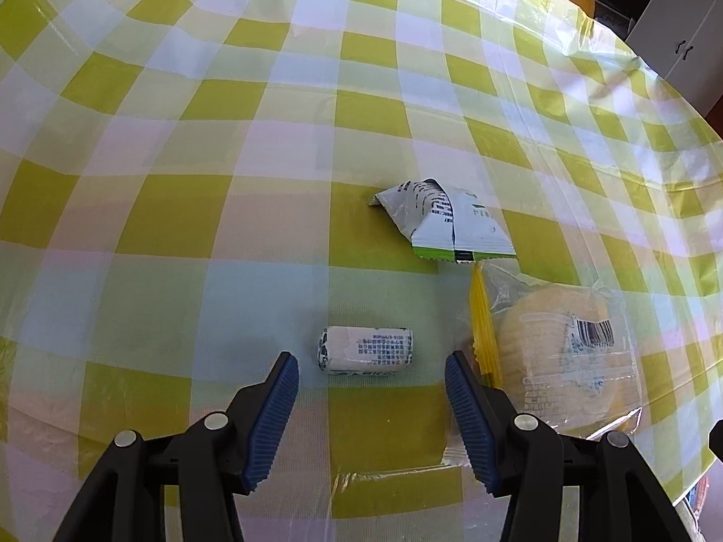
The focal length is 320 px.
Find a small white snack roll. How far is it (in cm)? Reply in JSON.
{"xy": [349, 350], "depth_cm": 11.4}
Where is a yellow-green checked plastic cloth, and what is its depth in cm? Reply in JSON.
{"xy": [182, 117], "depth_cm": 17.8}
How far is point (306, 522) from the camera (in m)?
0.10
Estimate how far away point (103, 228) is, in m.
0.13
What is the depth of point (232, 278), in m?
0.14
